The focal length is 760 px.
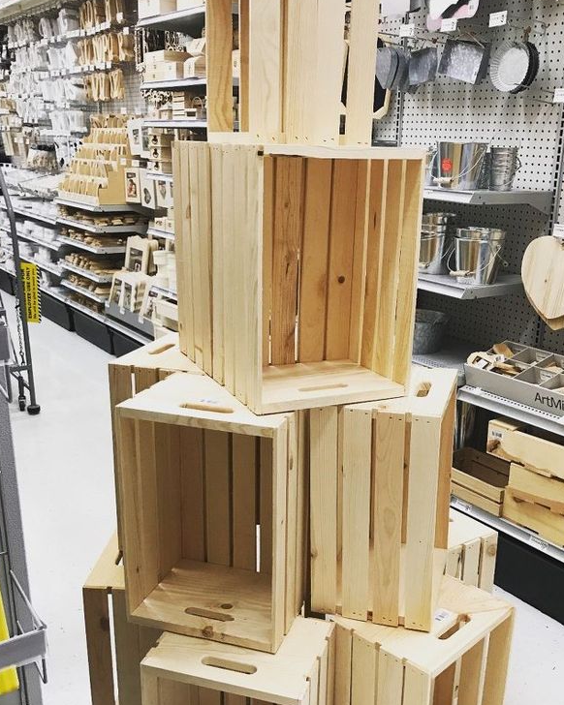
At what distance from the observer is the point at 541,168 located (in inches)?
130

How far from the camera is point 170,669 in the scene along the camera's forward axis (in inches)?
65.7

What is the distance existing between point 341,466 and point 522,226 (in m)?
2.06

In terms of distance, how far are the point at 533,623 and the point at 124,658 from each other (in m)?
1.55

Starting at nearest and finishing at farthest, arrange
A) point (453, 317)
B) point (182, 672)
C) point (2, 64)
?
point (182, 672)
point (453, 317)
point (2, 64)

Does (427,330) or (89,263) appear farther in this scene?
(89,263)

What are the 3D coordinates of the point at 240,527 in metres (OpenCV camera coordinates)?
(-0.11, 0.47, 2.03)

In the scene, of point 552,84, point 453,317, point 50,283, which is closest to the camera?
point 552,84

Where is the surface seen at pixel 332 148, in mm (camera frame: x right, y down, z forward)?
(110, -439, 1651)

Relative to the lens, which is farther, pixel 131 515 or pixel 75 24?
pixel 75 24

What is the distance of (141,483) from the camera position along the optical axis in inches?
72.8

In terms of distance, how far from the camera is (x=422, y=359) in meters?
3.49

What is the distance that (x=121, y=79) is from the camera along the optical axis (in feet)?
20.9

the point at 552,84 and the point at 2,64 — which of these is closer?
the point at 552,84

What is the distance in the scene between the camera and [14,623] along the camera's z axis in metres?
1.36

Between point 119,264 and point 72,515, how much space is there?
141 inches

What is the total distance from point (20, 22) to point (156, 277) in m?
4.43

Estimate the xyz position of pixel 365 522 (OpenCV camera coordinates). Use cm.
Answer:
(21, 42, 185)

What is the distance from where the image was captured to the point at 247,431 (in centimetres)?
163

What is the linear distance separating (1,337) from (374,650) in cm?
123

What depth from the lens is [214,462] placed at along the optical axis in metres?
1.98

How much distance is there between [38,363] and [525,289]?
13.5 feet

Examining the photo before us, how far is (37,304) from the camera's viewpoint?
4.55 meters
